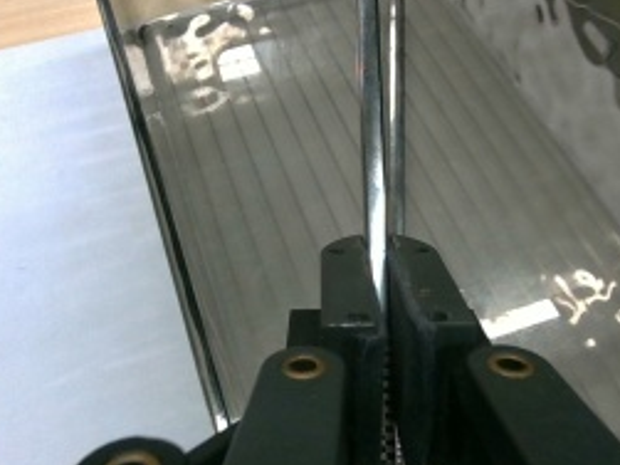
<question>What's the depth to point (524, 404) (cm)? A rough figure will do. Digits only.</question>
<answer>6</answer>
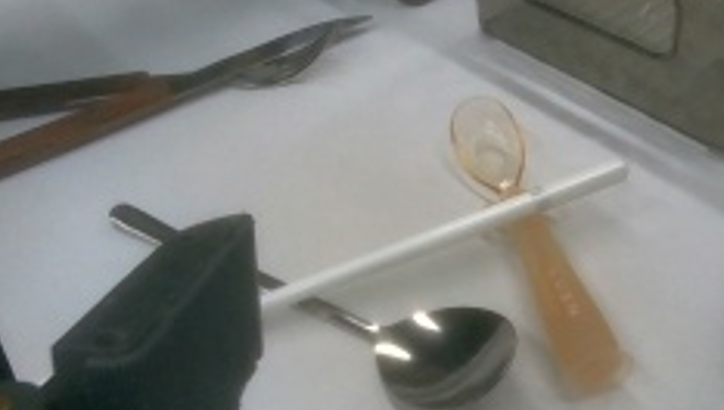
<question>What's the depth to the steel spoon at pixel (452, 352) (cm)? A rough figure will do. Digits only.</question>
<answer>19</answer>
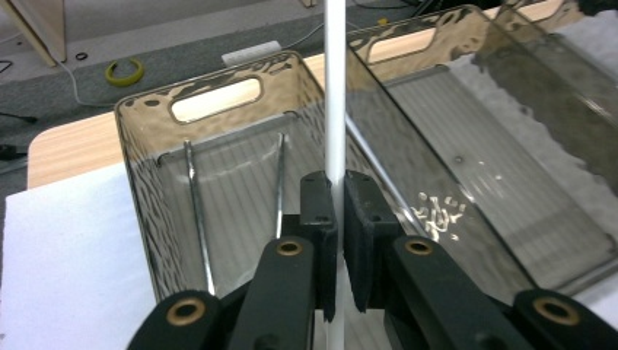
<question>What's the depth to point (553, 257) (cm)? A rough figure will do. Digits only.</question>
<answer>26</answer>
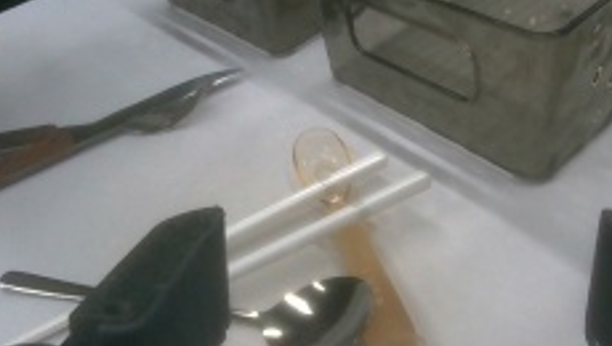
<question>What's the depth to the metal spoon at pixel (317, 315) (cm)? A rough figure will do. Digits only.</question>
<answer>20</answer>
